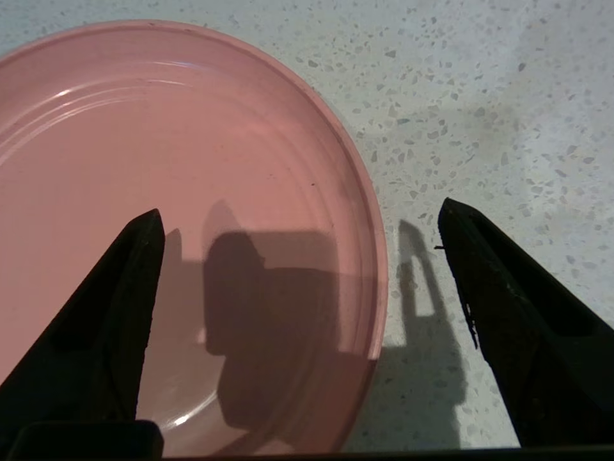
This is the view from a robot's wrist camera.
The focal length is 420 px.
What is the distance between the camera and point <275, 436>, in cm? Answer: Looks like 14.8 cm.
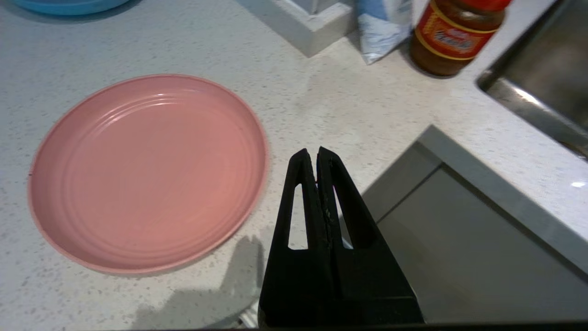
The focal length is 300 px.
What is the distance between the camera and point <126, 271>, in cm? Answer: Looks like 23.0 cm.
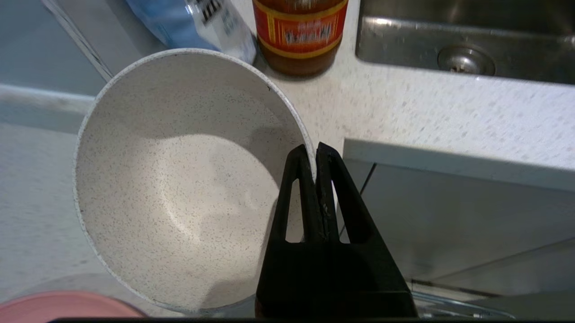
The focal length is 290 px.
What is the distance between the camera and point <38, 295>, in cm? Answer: Looks like 19.8 cm.
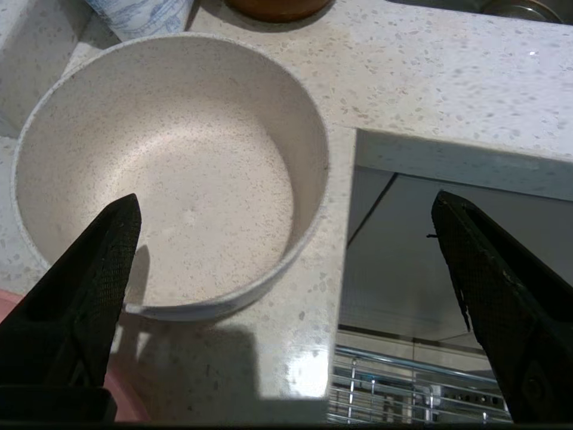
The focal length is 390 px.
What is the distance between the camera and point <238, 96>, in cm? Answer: Looks like 18.6 cm.
